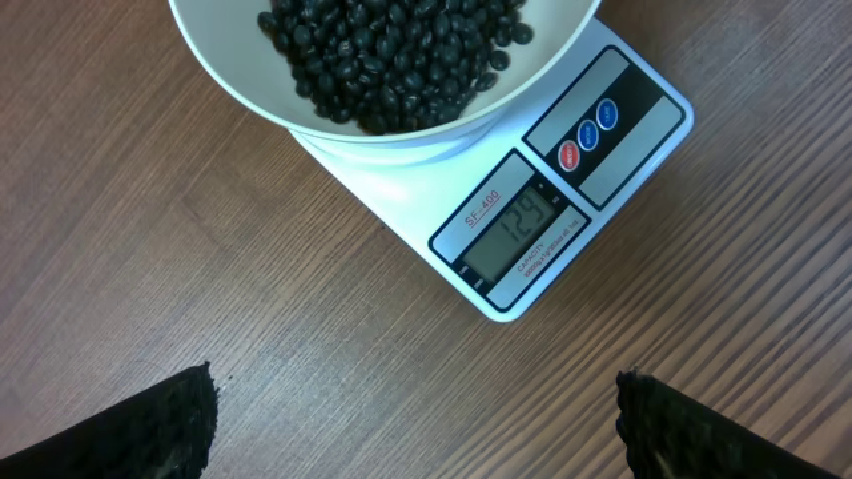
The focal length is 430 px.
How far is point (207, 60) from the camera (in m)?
0.155
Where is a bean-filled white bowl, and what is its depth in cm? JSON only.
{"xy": [234, 52], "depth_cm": 18.0}
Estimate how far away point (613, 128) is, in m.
0.221
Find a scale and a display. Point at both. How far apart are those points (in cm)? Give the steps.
Scale: at (498, 210), depth ≈ 22.3 cm
Display: at (510, 234), depth ≈ 22.3 cm
Offset in the image plane ≈ 1.4 cm
Depth offset = 22.3 - 22.3 = 0.0 cm
Straight-line distance = √(offset in the image plane² + depth offset²) = √(1.4² + 0.0²) = 1.4 cm
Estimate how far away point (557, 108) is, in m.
0.221
